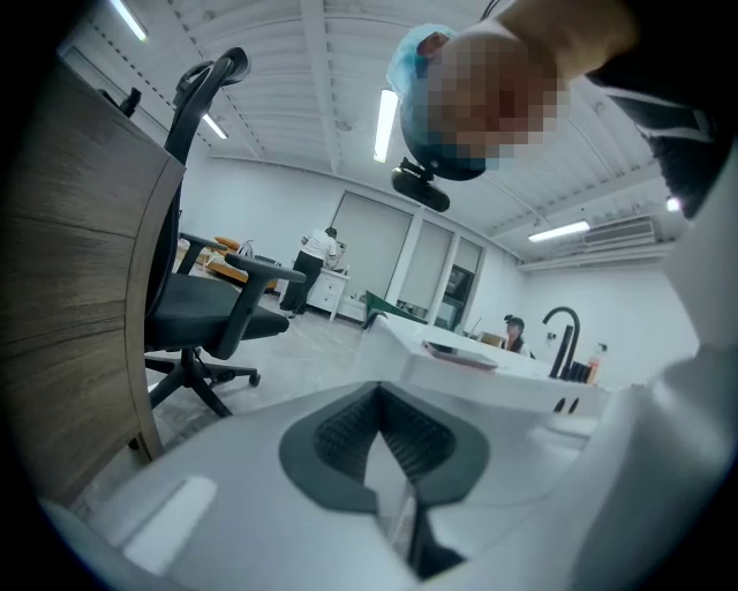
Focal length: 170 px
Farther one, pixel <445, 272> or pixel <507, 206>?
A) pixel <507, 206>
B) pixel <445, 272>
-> B) pixel <445, 272>
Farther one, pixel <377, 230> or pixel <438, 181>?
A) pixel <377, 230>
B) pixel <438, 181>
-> A) pixel <377, 230>
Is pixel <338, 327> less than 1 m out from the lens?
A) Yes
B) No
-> B) No
